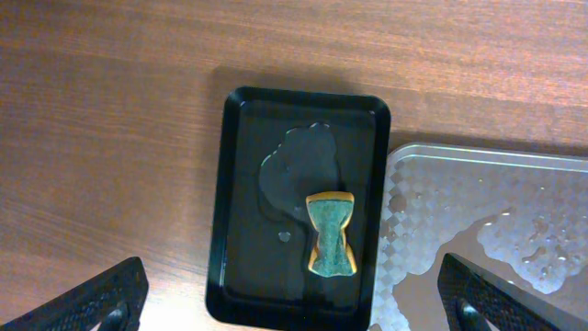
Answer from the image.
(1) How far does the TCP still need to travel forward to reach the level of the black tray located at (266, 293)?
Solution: 194 mm
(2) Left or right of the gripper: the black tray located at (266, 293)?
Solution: left
